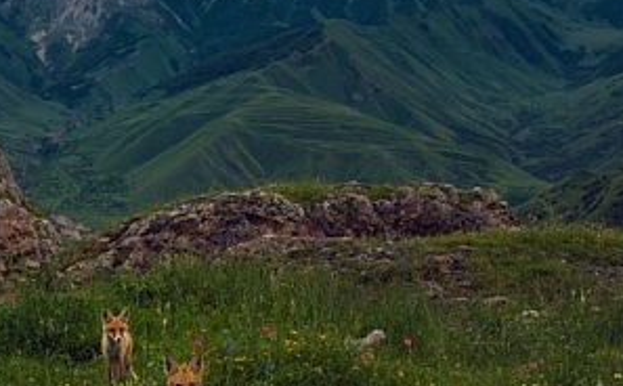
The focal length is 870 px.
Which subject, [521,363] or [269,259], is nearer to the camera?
[521,363]

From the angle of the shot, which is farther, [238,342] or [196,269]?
[196,269]

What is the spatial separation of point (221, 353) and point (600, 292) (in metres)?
7.43

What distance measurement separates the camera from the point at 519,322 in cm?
1406

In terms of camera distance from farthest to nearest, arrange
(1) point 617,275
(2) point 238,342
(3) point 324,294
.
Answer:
(1) point 617,275 → (3) point 324,294 → (2) point 238,342

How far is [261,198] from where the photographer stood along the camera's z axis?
23.8 meters

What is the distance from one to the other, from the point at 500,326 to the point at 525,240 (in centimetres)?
647

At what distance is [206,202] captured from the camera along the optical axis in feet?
77.0

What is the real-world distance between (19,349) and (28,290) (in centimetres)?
233

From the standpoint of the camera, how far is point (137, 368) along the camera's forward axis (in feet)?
41.2

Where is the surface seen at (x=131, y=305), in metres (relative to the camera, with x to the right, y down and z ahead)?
(-3.15, 1.95, 15.22)

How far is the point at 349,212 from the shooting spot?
968 inches

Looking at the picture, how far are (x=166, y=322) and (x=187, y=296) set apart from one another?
1.09 meters

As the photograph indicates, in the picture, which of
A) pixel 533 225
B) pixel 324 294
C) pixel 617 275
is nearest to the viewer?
pixel 324 294

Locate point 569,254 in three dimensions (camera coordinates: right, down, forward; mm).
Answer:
(5643, 1343, 19692)

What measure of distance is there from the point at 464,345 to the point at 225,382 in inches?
158

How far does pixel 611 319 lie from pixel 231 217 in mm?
11322

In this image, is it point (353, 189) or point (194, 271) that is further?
point (353, 189)

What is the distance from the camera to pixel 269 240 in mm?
20554

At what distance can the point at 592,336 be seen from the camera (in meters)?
13.2

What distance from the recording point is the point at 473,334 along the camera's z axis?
13.8m

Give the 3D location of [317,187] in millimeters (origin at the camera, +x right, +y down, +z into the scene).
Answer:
(164, -159, 25491)

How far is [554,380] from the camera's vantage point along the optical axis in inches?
412
